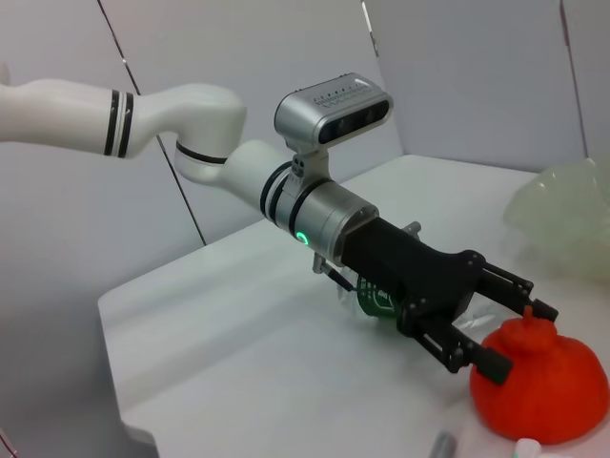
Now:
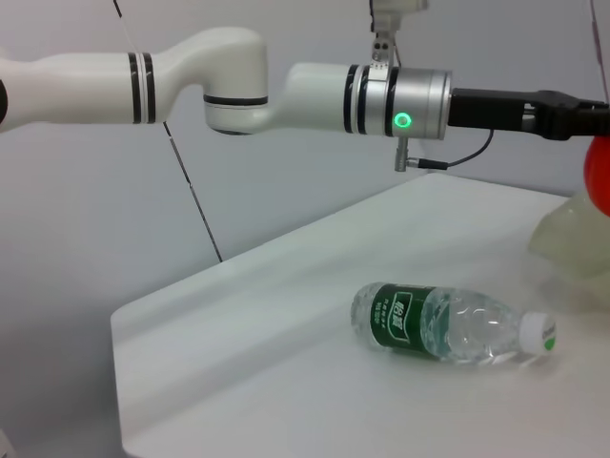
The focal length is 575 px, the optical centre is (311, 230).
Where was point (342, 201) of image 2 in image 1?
hidden
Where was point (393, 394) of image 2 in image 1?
[378, 359]
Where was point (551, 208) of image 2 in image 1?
[523, 184]
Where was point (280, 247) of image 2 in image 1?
[264, 229]
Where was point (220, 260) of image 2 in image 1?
[204, 243]
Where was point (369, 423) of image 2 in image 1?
[357, 385]
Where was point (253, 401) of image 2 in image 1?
[245, 371]
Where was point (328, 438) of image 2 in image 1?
[319, 400]
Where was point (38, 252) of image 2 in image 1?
[24, 238]
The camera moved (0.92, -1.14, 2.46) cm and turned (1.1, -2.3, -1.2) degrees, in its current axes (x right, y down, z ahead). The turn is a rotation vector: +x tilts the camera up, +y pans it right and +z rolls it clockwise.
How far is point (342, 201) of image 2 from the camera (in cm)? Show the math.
In image 1: hidden, so can't triangulate
Estimated depth ≈ 102.1 cm
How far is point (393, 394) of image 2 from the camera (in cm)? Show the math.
In image 1: (378, 359)
Lens distortion: small
With the camera's turn undone = (378, 359) rotated by (-1.1, 2.3, 1.2) degrees = (399, 373)
Disparity in y = 373 - 394 = -21 px
Pixels from centre = 373 - 230 = 143 px
Depth = (focal length · move down - pixels from centre · move ahead) / disparity = (575 · (-1.14) - 143 · 2.46) / (-21) = (-655.5 - 351.78) / (-21) = -1007.28 / (-21) = 48.0 cm
